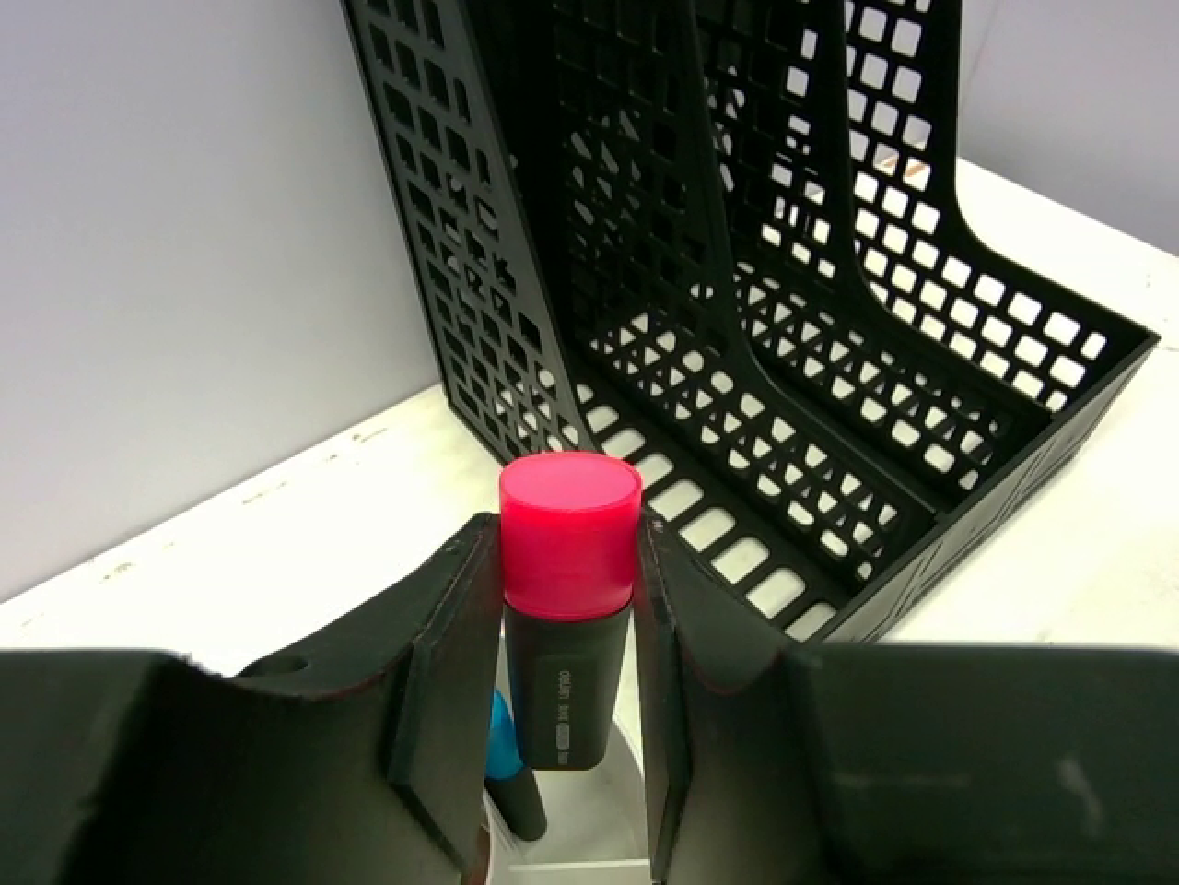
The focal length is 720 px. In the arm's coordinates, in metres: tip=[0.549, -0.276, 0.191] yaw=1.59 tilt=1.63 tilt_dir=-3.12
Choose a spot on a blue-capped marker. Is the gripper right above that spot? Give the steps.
Blue-capped marker: pixel (509, 782)
Going straight down, the gripper lands at: (566, 531)
Gap right in the picture ≈ -0.022 m
Gap up in the picture ≈ -0.022 m
Picture right, in the arm's axes = (cos(yaw), sin(yaw)) = (cos(1.59), sin(1.59)) = (-0.019, 1.000)
Picture up, in the arm's axes = (-sin(yaw), cos(yaw)) = (-1.000, -0.019)
Move = gap right * picture right + gap up * picture up = -0.022 * (-0.019, 1.000) + (-0.022) * (-1.000, -0.019) = (0.022, -0.022) m
New position = tip + move = (0.549, -0.276) + (0.022, -0.022) = (0.571, -0.298) m
Length of the move = sqrt(0.022^2 + (-0.022)^2) = 0.031 m
Lined up (within 0.02 m)? 0.031 >= 0.02, so no
